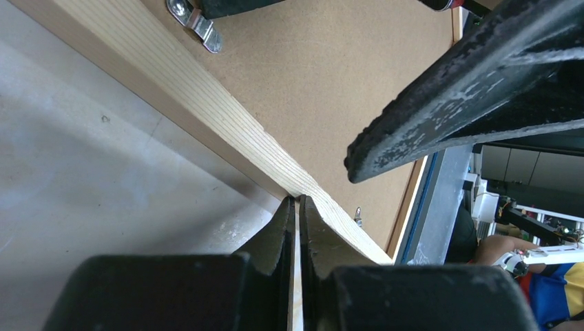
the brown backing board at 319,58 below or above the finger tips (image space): above
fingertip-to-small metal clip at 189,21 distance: 92 mm
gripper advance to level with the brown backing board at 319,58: 70 mm
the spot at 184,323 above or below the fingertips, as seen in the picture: below
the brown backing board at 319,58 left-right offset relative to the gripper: right: 12 mm
